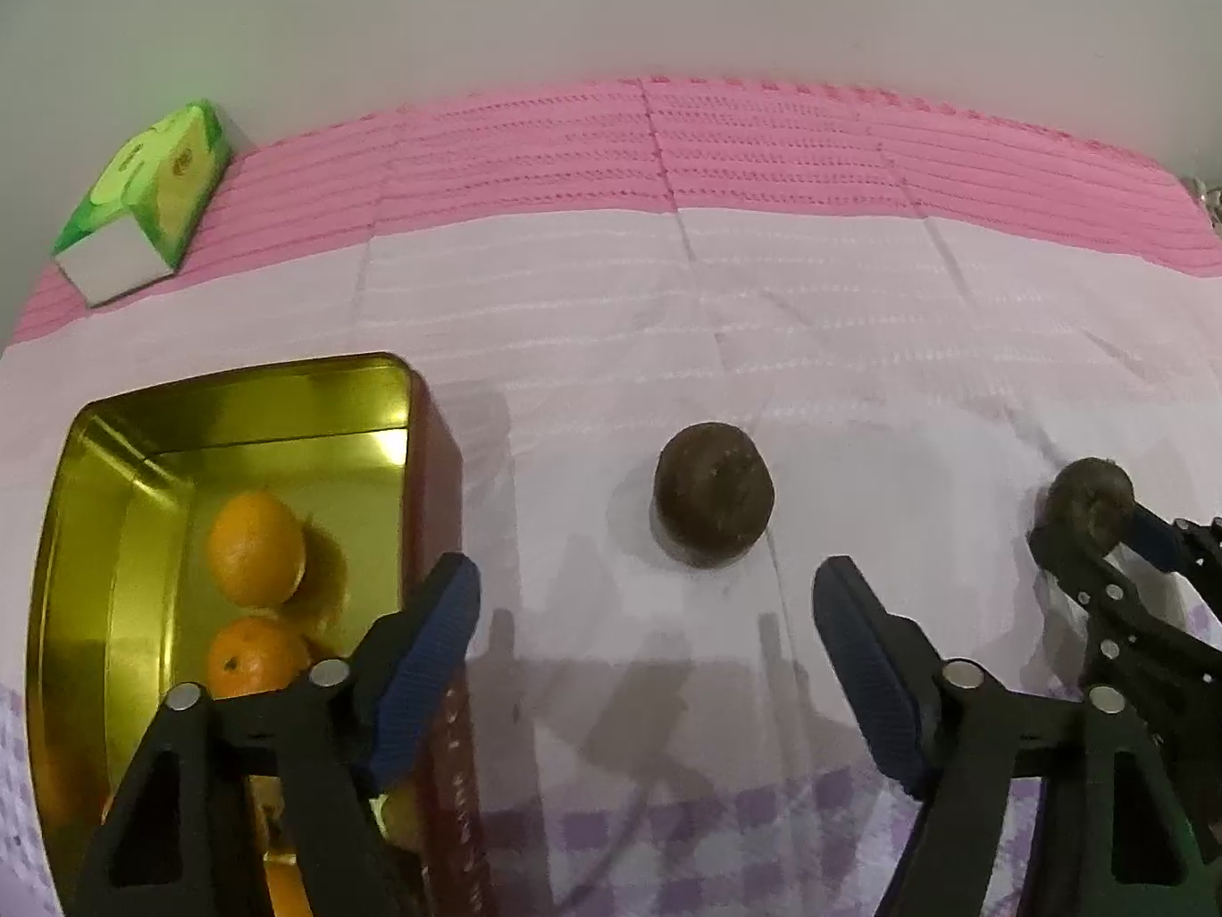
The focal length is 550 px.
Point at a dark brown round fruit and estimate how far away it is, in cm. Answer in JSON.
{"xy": [712, 495], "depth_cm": 15.6}
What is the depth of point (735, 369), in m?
0.211
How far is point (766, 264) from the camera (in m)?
0.241
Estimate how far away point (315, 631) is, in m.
0.151
